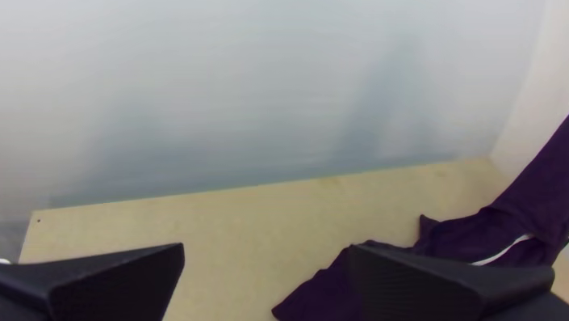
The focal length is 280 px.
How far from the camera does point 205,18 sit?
412mm

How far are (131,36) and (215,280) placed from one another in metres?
0.41

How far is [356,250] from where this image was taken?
100 mm

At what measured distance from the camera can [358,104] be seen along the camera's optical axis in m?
0.62

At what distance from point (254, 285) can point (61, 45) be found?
0.51 metres

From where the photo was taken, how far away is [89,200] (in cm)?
54.2

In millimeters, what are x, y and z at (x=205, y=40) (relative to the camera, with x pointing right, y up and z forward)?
(-132, 210, 435)

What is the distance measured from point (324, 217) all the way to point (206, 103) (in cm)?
30.0

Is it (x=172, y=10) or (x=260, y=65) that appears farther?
(x=260, y=65)

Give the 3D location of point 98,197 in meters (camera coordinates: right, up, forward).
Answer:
(-0.436, -0.081, 0.548)

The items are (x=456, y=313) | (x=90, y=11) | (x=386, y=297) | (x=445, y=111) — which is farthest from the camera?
(x=445, y=111)

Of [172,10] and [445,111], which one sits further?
[445,111]

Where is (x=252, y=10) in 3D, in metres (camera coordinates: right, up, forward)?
(-0.051, 0.258, 0.428)

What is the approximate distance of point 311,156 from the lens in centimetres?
67.5

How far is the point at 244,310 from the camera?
1.053 feet

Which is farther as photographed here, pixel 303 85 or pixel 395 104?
pixel 395 104

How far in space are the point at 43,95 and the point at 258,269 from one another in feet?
1.67

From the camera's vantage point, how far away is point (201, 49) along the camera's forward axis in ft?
1.45

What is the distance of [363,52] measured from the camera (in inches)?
21.07

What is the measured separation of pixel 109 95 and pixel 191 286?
36.6 centimetres

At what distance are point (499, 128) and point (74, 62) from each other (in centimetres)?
135.1

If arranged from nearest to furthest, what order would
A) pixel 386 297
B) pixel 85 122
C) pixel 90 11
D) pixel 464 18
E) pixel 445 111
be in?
pixel 386 297 → pixel 90 11 → pixel 85 122 → pixel 464 18 → pixel 445 111

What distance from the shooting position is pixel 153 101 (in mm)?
470
